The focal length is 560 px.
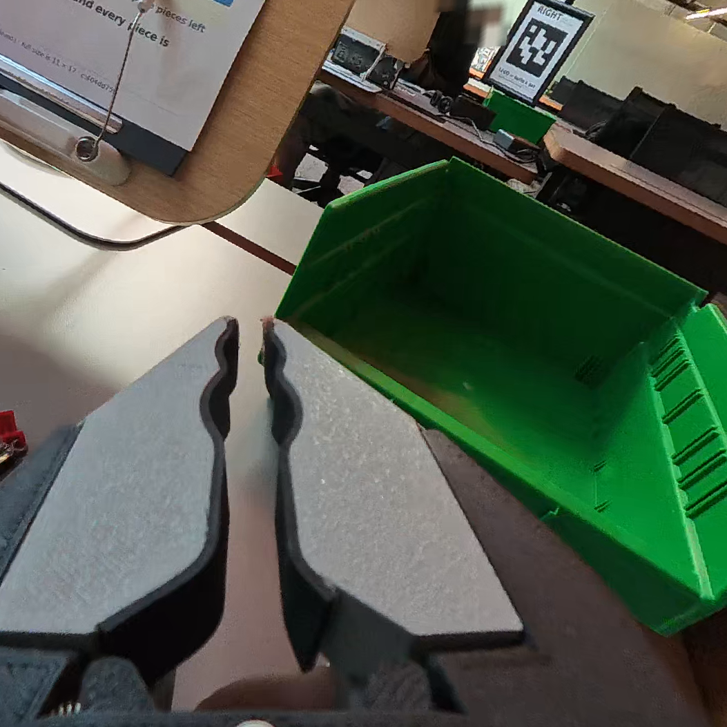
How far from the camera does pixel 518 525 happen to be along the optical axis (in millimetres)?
84

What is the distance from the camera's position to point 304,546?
7.4 centimetres

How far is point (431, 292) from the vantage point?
20.05 inches

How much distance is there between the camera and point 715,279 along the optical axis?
80.36 inches

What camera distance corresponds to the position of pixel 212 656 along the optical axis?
168mm

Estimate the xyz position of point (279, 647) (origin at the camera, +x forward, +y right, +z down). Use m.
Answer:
(0.183, -0.030, 0.096)

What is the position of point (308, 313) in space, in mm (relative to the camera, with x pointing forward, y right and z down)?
(280, -30, -25)

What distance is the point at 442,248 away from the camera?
1.626ft

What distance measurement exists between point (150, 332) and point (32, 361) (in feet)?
0.223

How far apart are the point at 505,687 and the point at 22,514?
0.064m

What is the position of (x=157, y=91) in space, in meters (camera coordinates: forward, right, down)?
(0.263, -0.104, -0.134)

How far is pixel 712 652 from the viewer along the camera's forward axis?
284 millimetres

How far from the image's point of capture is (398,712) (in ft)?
0.185

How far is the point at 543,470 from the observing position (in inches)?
14.17
